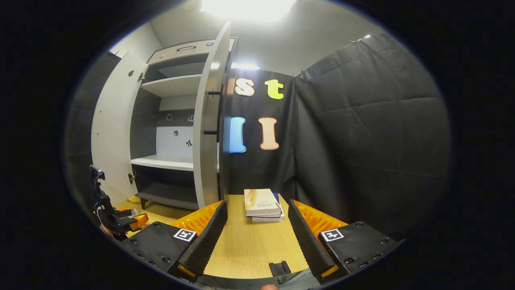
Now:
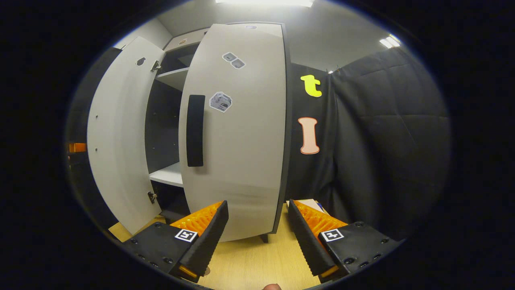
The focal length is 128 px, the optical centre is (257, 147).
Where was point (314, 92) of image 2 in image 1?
[276, 95]
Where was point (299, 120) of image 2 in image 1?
[259, 120]
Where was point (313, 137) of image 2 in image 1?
[273, 135]
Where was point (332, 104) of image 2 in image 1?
[293, 105]
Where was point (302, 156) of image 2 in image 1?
[262, 152]
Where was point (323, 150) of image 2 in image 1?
[285, 147]
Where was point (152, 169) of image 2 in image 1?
[133, 156]
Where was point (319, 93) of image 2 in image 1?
[281, 95]
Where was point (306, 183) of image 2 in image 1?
[269, 177]
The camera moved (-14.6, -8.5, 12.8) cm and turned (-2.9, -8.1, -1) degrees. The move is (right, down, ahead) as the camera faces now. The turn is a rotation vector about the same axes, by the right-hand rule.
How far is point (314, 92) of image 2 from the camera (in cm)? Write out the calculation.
In image 1: (276, 95)
Lens distortion: too large to triangulate
Depth by eye ≈ 95.3 cm
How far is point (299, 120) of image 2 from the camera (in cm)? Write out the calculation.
In image 1: (259, 120)
Lens distortion: too large to triangulate
Depth by eye ≈ 89.9 cm
